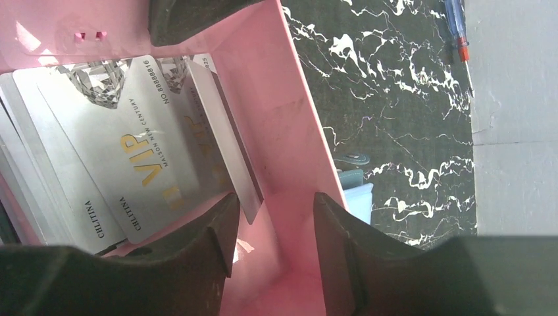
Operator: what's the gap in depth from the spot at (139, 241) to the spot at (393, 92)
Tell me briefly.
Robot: Roughly 190 millimeters.
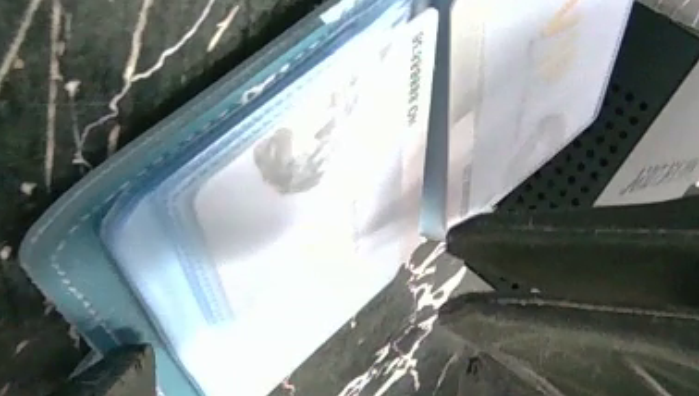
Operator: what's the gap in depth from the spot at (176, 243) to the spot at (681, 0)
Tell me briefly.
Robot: Roughly 152 millimeters.
